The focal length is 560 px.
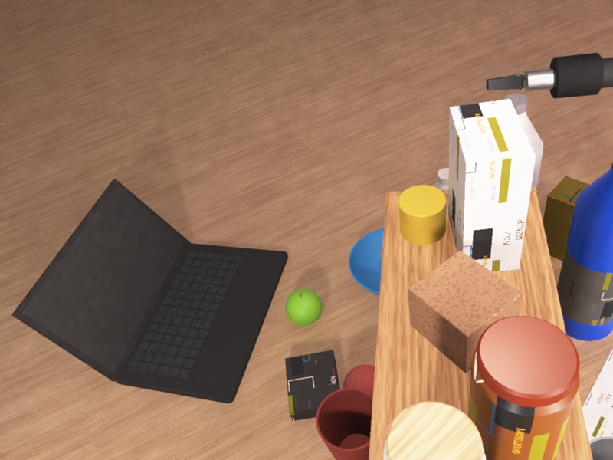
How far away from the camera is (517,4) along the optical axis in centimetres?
161.8

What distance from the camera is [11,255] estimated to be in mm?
1199

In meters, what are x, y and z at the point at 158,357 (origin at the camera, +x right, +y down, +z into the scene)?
(-0.245, 0.211, 0.930)

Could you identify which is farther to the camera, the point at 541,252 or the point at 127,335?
the point at 127,335

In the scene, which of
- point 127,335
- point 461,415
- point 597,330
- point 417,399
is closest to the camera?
point 461,415

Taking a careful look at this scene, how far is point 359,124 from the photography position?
132.8cm

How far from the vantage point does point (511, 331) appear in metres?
0.401

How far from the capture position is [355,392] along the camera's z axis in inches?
28.85

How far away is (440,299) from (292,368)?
39.6 centimetres

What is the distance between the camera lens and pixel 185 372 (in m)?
0.901

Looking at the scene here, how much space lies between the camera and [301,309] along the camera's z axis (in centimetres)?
90.4

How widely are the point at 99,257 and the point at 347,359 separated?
1.489 ft

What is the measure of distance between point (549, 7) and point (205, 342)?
52.62 inches

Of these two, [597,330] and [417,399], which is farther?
[597,330]

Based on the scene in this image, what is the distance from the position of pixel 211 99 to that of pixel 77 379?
852 millimetres

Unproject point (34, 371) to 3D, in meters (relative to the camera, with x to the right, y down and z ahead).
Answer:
(-0.468, 0.243, 0.969)

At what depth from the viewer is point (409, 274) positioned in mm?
625
